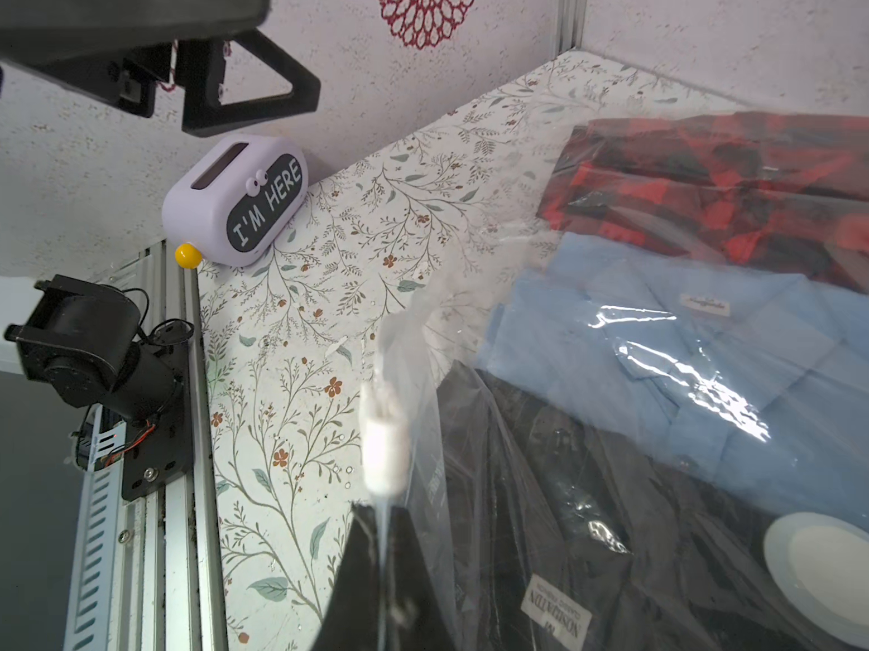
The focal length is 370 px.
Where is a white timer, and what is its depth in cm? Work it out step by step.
Position in the image: (235, 200)
Edges: (176, 260), (295, 144)
Size in the image = sqrt((295 - 176)^2 + (260 - 144)^2) = 166 px
Actual size: about 21.8 cm
Depth = focal length * actual size / size in the image = 370 * 21.8 / 166 = 48.6 cm
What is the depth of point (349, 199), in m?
0.559
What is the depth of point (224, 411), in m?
0.398
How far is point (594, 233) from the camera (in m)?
0.374
